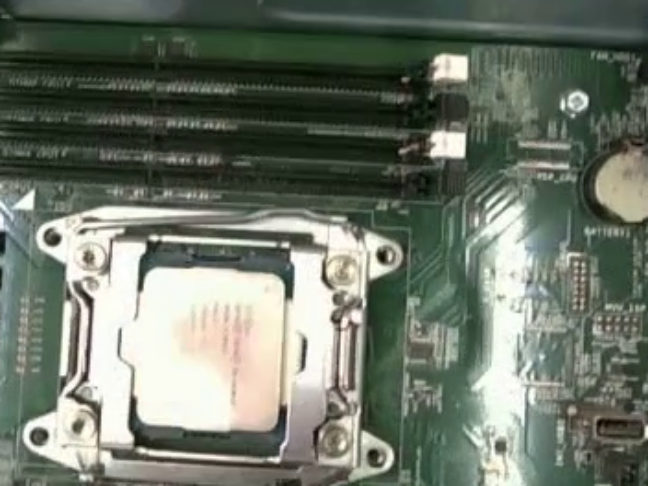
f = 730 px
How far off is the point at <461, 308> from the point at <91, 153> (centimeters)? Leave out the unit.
11.3

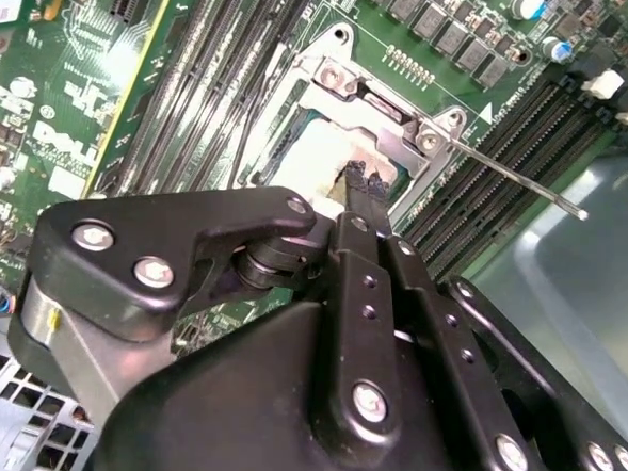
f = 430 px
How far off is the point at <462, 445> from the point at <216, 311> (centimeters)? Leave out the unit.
17.5

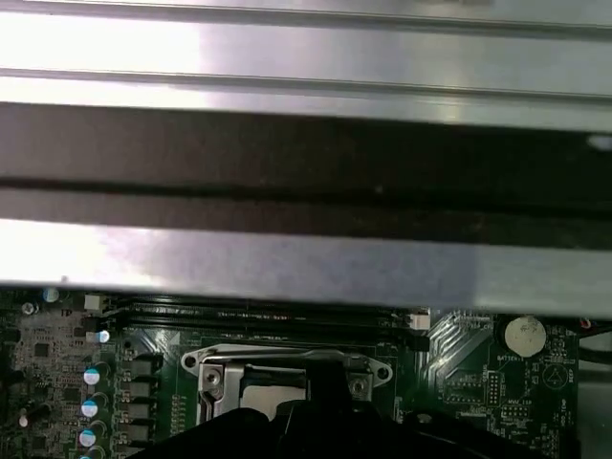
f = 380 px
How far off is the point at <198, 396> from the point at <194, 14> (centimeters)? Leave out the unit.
20.7

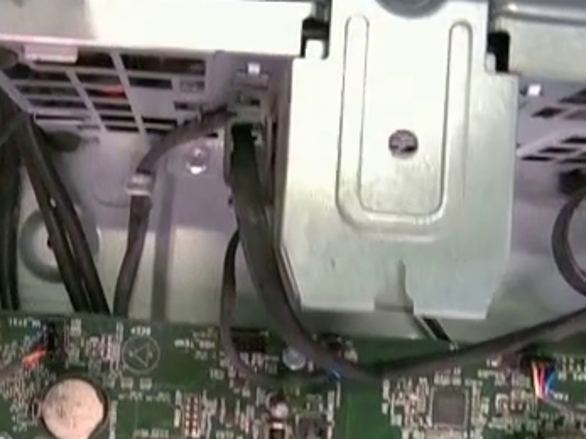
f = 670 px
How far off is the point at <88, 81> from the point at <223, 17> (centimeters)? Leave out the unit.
4.6

